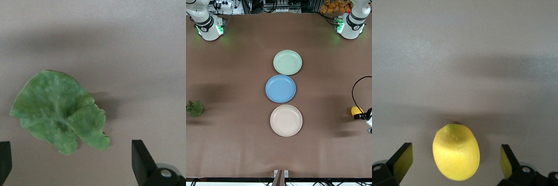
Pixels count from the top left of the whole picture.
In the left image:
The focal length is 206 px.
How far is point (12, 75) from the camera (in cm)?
26.1
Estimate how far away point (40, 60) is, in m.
0.253
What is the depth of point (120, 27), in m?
0.236
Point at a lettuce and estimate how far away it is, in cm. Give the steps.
Pixel: (60, 112)
Edge pixels: (25, 85), (106, 147)
Span in the image = √((106 − 25)² + (147 − 85)²) = 102 px
Actual span ≈ 13.0 cm
Distance = focal length × actual span / span in the image = 206 × 13.0 / 102 = 26.3 cm
